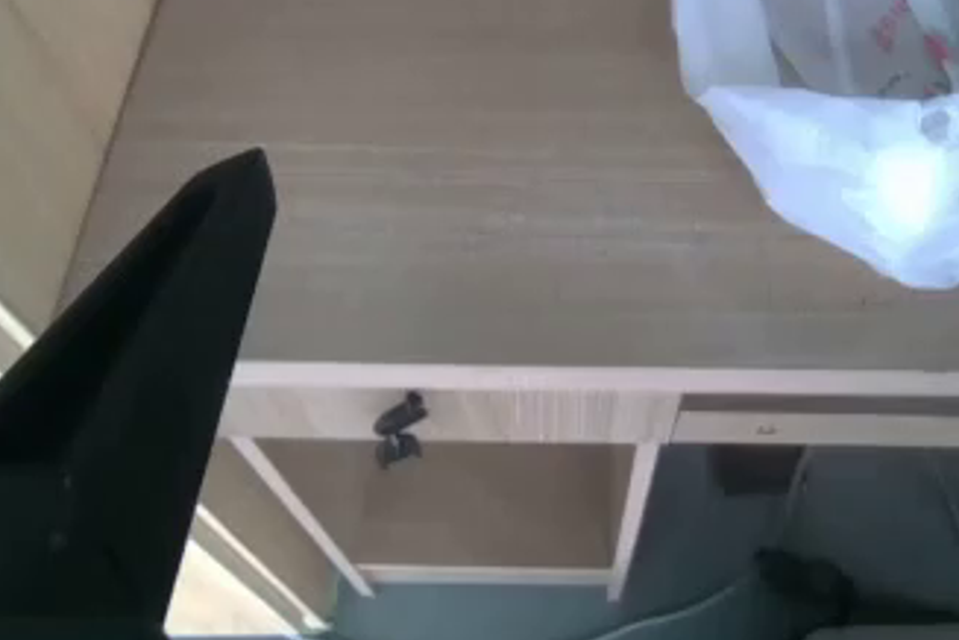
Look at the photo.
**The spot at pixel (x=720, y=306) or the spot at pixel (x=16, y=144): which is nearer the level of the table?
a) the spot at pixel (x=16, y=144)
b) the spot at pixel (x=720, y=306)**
b)

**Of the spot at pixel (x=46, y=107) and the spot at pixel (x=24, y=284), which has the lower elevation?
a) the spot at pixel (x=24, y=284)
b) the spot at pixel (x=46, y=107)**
a)

